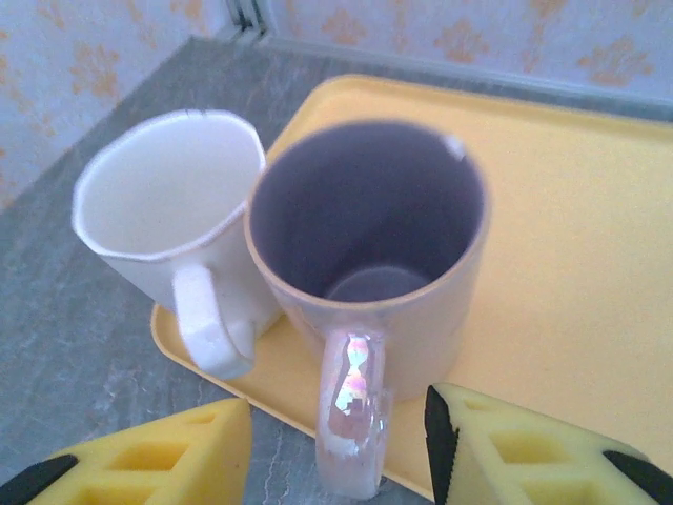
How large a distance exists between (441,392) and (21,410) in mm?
279

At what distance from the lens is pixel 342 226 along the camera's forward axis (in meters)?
0.211

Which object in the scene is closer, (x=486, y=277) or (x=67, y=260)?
(x=486, y=277)

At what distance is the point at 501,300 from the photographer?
0.777 ft

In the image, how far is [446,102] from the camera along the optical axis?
33.0cm

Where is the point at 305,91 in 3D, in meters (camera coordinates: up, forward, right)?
(0.150, 0.382, -0.024)

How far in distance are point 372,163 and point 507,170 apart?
0.499 ft

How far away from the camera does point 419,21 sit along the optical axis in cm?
43.2

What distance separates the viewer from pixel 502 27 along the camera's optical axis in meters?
0.395

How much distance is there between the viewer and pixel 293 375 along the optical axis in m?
0.232

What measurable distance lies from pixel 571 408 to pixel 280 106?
318 millimetres

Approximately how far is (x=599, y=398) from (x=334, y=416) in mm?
155

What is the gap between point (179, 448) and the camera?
0.228ft

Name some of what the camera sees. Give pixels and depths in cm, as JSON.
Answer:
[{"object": "white mug", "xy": [169, 194], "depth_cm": 20.0}, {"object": "yellow tray", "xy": [589, 264], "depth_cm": 23.9}, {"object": "grey table", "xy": [63, 348], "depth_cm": 27.1}]

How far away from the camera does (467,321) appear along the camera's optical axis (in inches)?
9.20

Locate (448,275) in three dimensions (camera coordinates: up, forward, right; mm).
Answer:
(-6, 121, 34)

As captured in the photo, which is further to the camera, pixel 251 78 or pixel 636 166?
pixel 251 78

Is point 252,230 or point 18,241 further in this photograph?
point 18,241
